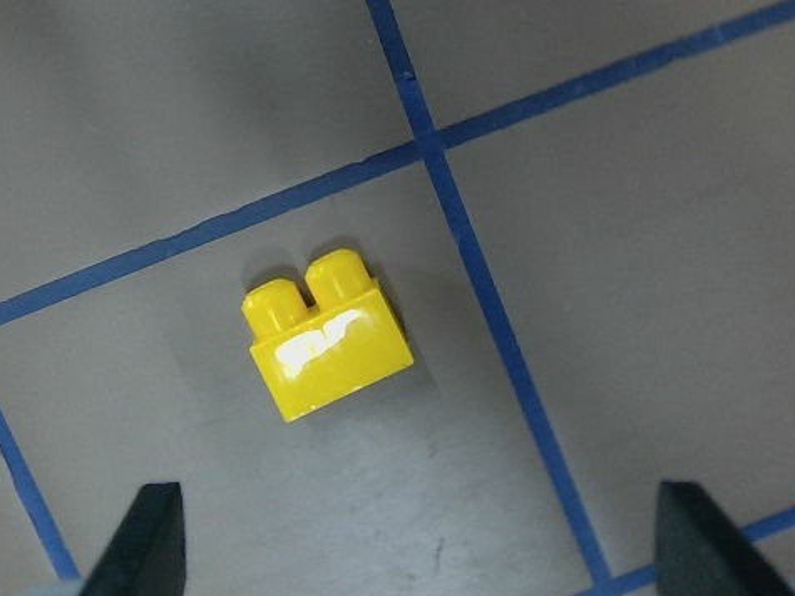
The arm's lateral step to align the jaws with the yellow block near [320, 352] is 3.3 centimeters to the left.
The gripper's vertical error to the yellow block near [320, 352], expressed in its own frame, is 2.1 centimeters down.
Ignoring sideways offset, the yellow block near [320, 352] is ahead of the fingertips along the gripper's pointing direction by 17.4 centimeters.
